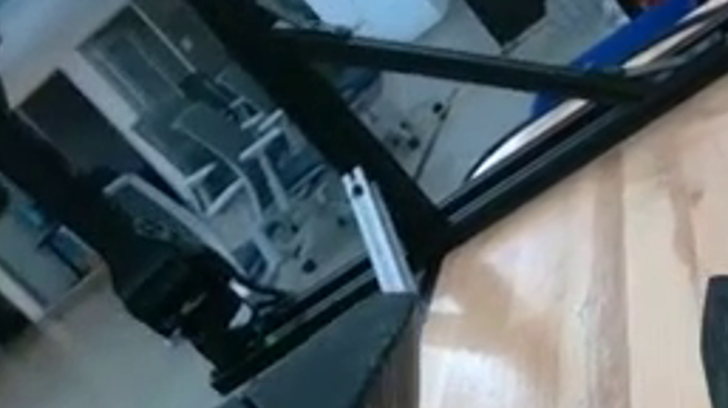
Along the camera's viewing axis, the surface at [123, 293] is eighty-nine centimetres out.
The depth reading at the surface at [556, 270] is sixty-one centimetres.
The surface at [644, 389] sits forty-four centimetres from the camera.
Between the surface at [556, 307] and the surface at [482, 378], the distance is six centimetres.
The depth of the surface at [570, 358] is fifty-one centimetres.
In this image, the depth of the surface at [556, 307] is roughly fifty-seven centimetres.
